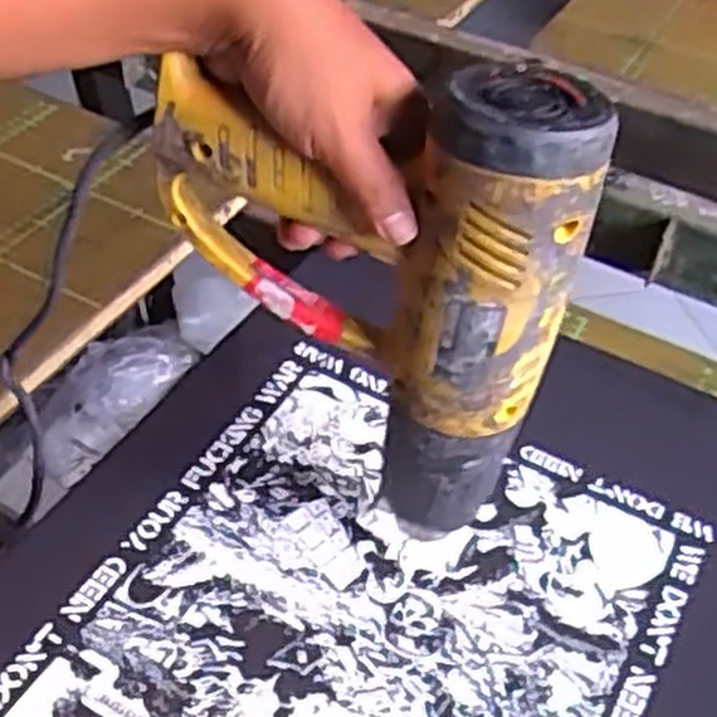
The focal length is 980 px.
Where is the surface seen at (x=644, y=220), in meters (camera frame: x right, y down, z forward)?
(0.205, -0.097, 0.737)

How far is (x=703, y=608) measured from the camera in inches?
21.16

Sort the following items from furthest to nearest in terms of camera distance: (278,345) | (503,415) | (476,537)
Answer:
(278,345) > (476,537) > (503,415)

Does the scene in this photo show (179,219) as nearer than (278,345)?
Yes

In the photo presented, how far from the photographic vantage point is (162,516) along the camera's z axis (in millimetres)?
546

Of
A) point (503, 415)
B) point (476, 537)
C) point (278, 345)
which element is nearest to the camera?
point (503, 415)

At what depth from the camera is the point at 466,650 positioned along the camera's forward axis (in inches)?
19.86

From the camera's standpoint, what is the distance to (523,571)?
21.37 inches

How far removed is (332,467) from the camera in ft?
1.918

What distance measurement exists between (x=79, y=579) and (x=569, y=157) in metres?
0.327

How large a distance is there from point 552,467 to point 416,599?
0.133m

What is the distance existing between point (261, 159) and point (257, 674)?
0.822 ft

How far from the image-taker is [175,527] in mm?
542

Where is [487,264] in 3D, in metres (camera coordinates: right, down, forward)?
(0.050, -0.036, 0.397)

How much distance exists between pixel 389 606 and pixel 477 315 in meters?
0.189

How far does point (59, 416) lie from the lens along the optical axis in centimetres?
139.1

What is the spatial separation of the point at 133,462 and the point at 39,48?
0.927ft

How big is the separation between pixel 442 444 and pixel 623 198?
1.166 feet

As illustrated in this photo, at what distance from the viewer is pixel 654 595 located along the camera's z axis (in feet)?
1.768

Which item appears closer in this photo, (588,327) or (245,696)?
(245,696)

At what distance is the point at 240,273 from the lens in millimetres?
459

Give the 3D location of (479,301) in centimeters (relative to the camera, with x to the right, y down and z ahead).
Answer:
(4.8, -2.2, 40.5)
